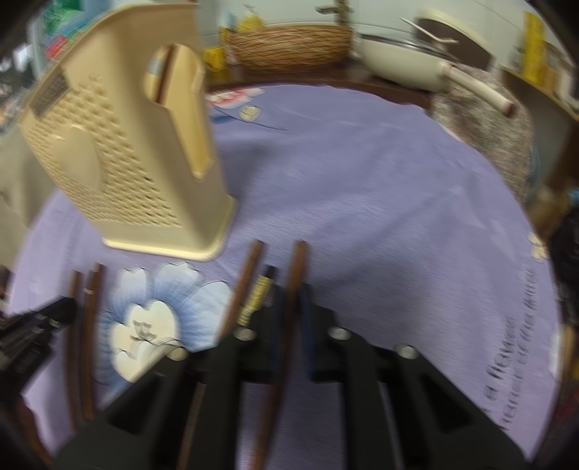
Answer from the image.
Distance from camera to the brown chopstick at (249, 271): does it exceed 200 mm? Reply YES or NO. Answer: NO
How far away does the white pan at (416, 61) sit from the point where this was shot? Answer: ~318 mm
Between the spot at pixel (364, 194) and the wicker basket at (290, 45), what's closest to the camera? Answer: the spot at pixel (364, 194)
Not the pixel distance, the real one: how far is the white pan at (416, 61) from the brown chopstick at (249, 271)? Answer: ~535 mm
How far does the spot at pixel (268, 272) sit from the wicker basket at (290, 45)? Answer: ~558 mm
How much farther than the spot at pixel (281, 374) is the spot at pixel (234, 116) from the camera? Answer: ~195 mm
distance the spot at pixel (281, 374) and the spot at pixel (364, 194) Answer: ~139 mm
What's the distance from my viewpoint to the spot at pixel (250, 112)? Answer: ~297 mm
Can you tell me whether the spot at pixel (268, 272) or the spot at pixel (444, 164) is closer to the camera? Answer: the spot at pixel (268, 272)
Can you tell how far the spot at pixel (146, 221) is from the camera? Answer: ~126 mm
